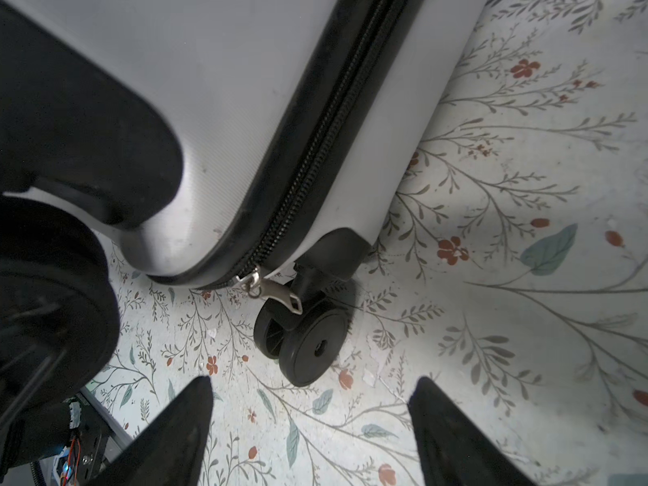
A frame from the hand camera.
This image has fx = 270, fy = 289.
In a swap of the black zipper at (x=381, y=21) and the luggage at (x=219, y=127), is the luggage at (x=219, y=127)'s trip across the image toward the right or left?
right
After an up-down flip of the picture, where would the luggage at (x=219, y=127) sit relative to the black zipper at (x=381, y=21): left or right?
left
